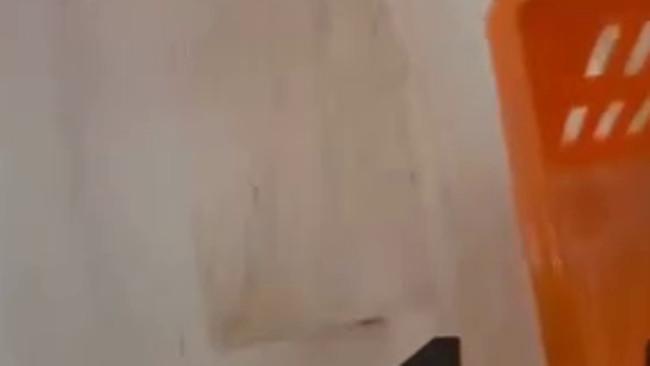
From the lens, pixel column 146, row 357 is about 15 centimetres away.
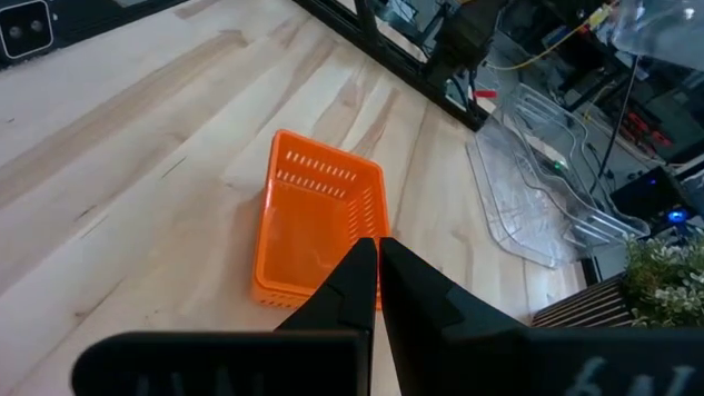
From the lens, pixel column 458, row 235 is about 49 centimetres away.
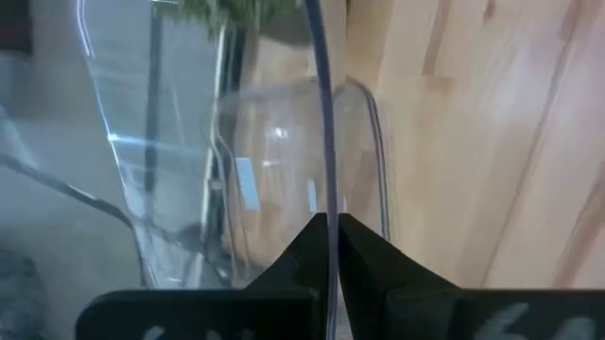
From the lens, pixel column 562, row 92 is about 29 centimetres away.
